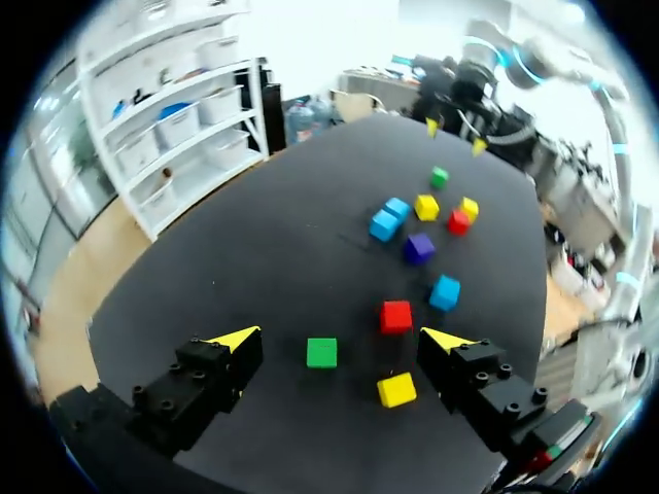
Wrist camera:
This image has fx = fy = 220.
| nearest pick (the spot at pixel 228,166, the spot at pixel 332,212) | spot at pixel 332,212 |
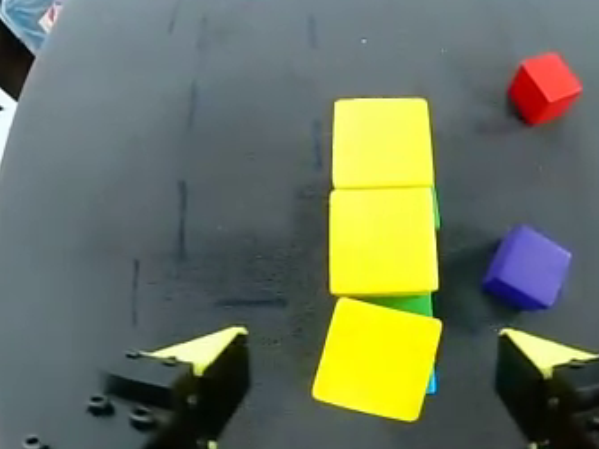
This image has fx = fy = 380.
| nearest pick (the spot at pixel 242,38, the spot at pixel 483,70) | spot at pixel 483,70 |
